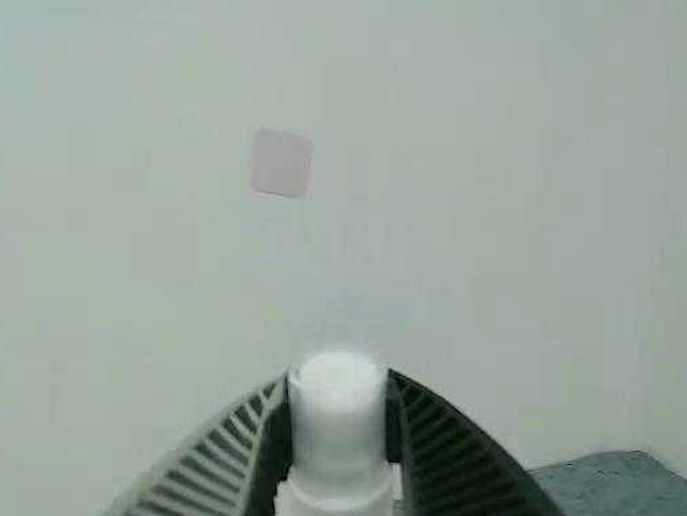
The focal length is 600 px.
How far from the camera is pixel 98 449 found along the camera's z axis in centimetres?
52.5

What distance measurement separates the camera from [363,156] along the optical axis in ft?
1.960

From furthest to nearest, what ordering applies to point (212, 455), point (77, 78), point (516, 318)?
point (516, 318) > point (77, 78) > point (212, 455)

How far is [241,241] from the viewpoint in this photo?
0.558 m

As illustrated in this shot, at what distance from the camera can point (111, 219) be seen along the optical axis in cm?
51.0

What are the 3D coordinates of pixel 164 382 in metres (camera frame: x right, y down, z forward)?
(-0.159, 0.111, 0.539)

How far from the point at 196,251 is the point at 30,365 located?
15.9cm

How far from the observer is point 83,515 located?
53.1cm

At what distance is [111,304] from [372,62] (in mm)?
324

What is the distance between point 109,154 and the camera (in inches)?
19.96

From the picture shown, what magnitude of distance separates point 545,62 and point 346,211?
0.281 meters

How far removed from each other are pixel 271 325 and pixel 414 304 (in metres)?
0.163

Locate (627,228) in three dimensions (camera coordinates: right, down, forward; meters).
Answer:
(0.357, -0.037, 0.751)

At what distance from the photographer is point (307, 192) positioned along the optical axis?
0.578 meters

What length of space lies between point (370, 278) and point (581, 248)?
0.287 metres

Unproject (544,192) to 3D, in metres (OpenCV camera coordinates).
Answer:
(0.232, -0.076, 0.692)

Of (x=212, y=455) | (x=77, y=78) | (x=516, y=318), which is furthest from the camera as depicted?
(x=516, y=318)

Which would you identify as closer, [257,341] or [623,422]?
[257,341]

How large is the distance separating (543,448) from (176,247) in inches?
19.95

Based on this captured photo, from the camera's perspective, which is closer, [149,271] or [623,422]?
[149,271]

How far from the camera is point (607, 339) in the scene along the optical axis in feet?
2.512

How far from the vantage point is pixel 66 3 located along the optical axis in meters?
0.479

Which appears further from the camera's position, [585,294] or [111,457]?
[585,294]
